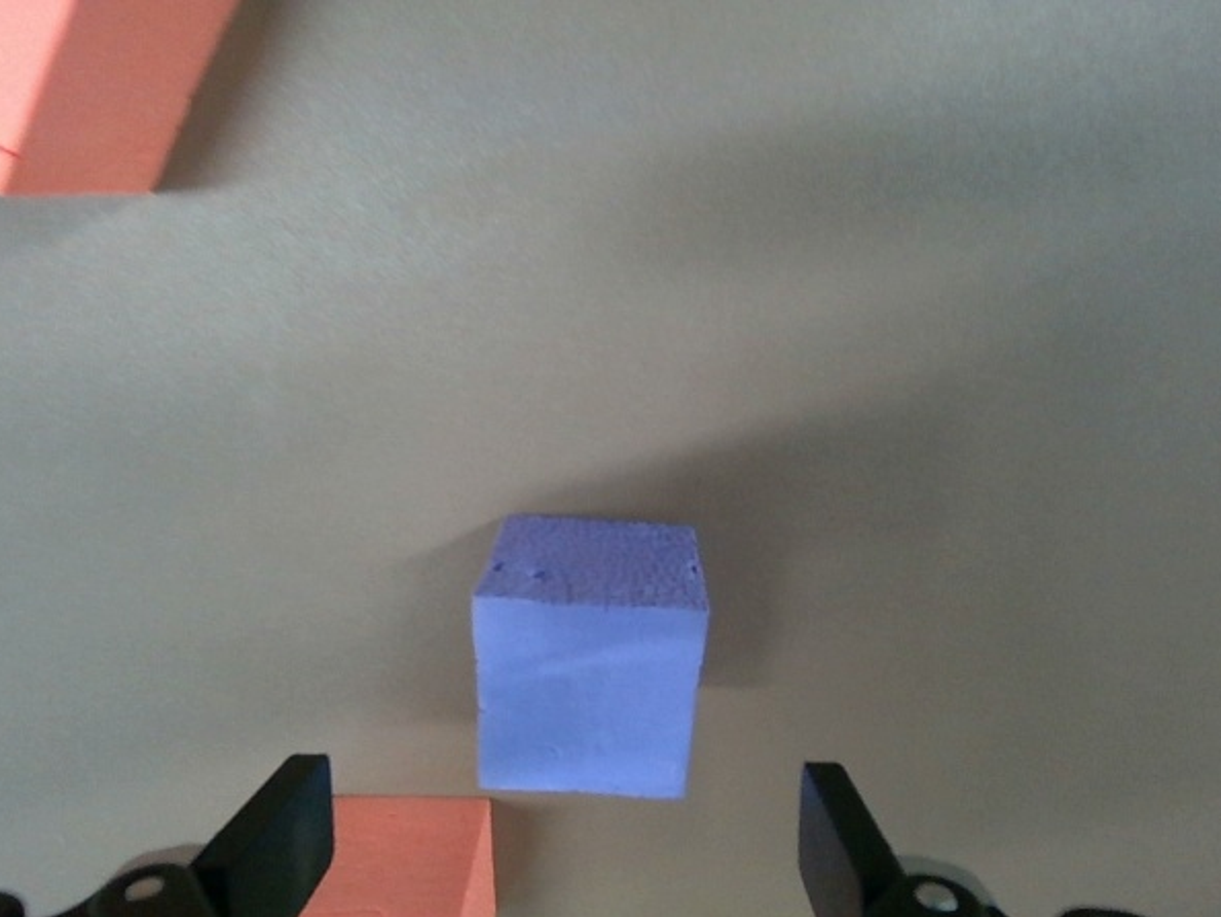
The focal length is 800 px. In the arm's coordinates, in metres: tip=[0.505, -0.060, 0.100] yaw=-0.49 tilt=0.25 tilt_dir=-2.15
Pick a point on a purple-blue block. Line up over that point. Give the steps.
Purple-blue block: at (590, 607)
Where the gripper would land: (581, 674)
Offset right in the picture ~ 0.003 m
Offset up in the picture ~ 0.020 m
Picture right, in the arm's axes = (cos(yaw), sin(yaw)) = (cos(-0.49), sin(-0.49)) = (0.882, -0.471)
Picture up, in the arm's axes = (-sin(yaw), cos(yaw)) = (0.471, 0.882)
Move = offset right * picture right + offset up * picture up = 0.003 * (0.882, -0.471) + 0.020 * (0.471, 0.882) = (0.012, 0.016) m
Goal = tip + move = (0.505, -0.060) + (0.012, 0.016) = (0.517, -0.044) m
Length of the move = sqrt(0.012**2 + 0.016**2) = 0.02000 m
Lined up to begin with (within 0.02 m)? 0.02000 >= 0.02, so no
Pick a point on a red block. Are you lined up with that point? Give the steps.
Red block: at (401, 909)
Where the gripper would land: (581, 674)
Offset right in the picture ~ -0.062 m
Offset up in the picture ~ -0.093 m
Picture right, in the arm's axes = (cos(yaw), sin(yaw)) = (cos(-0.49), sin(-0.49)) = (0.882, -0.471)
Picture up, in the arm's axes = (-sin(yaw), cos(yaw)) = (0.471, 0.882)
Move = offset right * picture right + offset up * picture up = -0.062 * (0.882, -0.471) + (-0.093) * (0.471, 0.882) = (-0.098, -0.053) m
Goal = tip + move = (0.505, -0.060) + (-0.098, -0.053) = (0.407, -0.113) m
Length of the move = sqrt((-0.098)**2 + (-0.053)**2) = 0.111 m
Lined up (within 0.02 m)? 0.111 >= 0.02, so no
